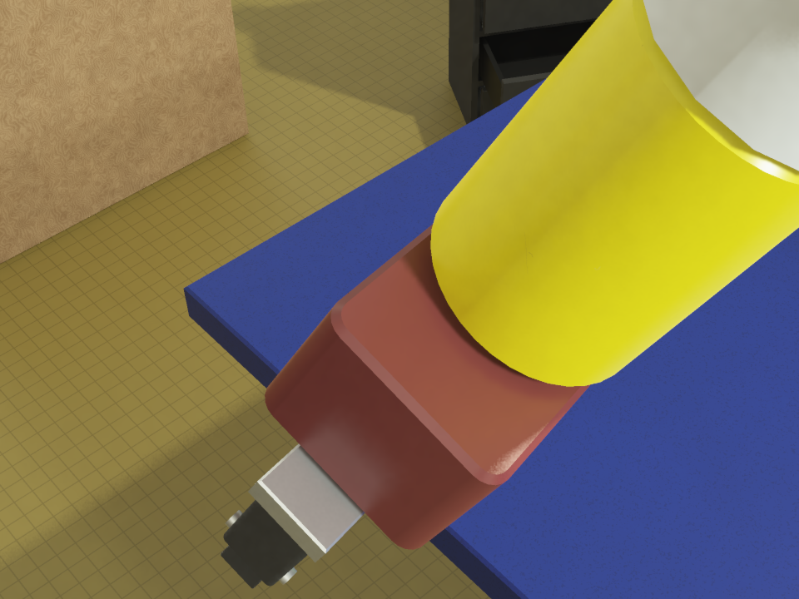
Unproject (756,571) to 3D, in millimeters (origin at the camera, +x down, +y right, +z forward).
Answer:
(141, 185, 650)

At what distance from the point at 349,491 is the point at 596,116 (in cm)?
9.2

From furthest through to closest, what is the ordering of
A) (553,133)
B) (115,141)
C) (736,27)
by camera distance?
(115,141) > (553,133) > (736,27)

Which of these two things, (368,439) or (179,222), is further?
(179,222)

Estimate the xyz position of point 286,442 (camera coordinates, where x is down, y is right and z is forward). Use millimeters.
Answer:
(185, -146, 1623)

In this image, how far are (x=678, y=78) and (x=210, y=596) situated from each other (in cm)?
136.1

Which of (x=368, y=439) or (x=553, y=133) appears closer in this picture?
(x=553, y=133)

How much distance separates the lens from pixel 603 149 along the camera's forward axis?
19.8 centimetres

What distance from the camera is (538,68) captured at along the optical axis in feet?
6.579

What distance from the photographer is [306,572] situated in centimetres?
148.6

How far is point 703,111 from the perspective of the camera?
0.606 ft

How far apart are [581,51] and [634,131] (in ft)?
0.068

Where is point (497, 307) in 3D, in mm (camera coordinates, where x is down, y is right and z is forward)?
(1, 18, 227)

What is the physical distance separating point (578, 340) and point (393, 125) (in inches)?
74.13

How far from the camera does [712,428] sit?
0.716 m

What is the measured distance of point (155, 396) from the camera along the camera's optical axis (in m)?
1.682

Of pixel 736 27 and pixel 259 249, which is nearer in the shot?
pixel 736 27

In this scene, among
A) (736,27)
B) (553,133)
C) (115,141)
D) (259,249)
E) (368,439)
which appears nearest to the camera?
(736,27)

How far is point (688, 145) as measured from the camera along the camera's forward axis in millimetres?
188

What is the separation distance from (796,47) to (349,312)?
0.093 metres

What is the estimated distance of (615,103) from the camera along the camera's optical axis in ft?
0.637

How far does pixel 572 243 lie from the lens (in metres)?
0.209
